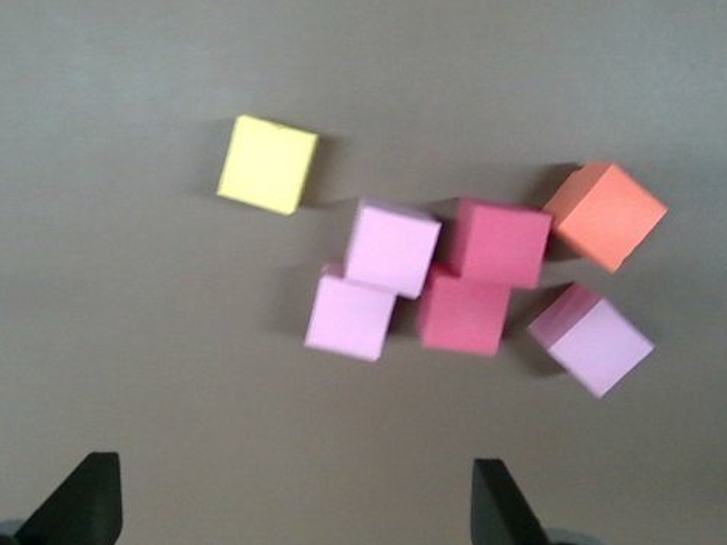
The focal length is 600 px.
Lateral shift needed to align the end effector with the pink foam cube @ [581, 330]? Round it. Right by 8 inches.
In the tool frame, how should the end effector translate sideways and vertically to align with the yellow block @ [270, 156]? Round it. Left by 2 inches / up by 5 inches.
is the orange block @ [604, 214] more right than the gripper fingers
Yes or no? Yes.
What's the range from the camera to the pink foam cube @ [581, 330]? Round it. 19 inches.
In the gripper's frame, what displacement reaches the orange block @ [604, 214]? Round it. Right by 9 inches / up by 3 inches / forward by 12 inches.
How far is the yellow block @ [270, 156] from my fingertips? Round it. 13 inches.
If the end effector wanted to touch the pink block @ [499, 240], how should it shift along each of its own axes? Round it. Right by 5 inches / up by 2 inches / forward by 12 inches.
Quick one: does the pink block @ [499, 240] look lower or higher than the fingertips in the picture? Higher.
